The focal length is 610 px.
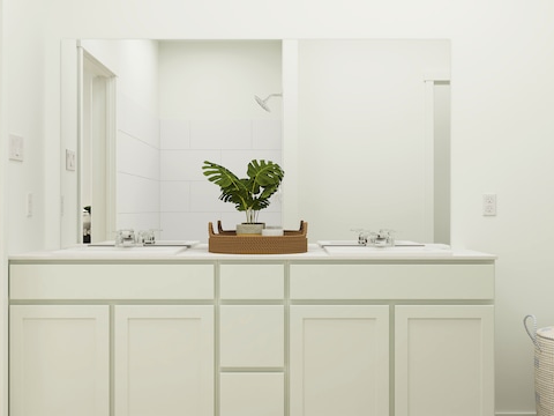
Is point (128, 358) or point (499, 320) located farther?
point (499, 320)

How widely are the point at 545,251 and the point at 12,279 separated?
2.21m

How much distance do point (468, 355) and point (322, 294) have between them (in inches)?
23.3

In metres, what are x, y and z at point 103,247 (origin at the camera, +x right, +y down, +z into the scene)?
(-0.74, 0.17, 2.63)

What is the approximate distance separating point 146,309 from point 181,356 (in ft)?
0.73

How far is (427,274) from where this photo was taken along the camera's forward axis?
229 centimetres

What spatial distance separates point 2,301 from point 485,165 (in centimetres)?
204

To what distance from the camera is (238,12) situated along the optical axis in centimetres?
272

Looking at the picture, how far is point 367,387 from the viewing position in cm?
229

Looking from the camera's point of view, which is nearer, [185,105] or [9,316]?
[9,316]

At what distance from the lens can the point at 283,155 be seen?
2.72 m

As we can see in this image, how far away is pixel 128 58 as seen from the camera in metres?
2.69

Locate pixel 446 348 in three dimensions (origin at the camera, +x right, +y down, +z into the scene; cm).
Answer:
(63, 53, 230)

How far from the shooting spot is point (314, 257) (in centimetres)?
230

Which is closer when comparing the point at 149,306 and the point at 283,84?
the point at 149,306

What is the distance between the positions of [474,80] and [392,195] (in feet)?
2.03

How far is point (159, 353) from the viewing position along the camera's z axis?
7.52 ft

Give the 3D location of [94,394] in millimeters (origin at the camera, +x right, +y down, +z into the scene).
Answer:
(-682, 695, 2284)

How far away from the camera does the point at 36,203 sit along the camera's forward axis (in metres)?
2.55

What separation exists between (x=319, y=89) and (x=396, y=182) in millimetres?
534

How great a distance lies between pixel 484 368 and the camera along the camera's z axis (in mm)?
2293
